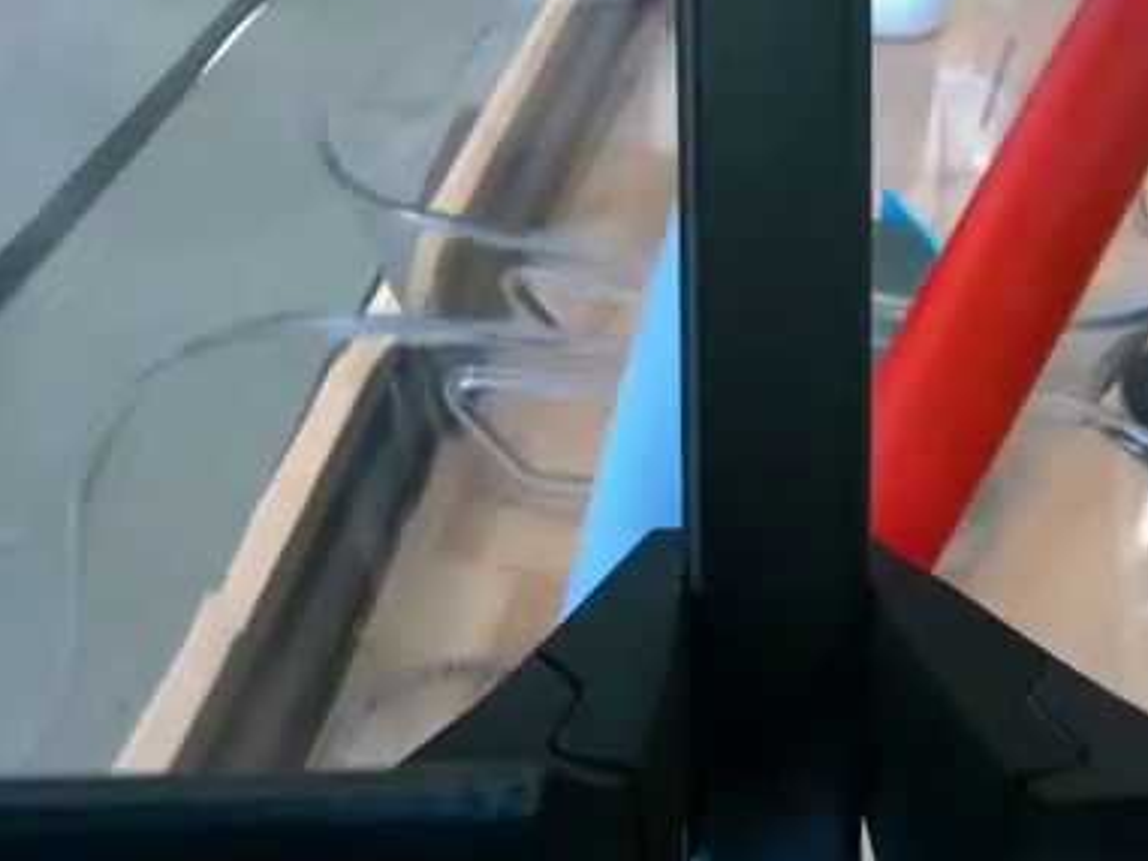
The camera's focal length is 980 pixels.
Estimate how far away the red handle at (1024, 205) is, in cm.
14.5
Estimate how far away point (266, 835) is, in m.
0.036
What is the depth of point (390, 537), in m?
0.254
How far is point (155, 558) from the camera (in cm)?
123.6
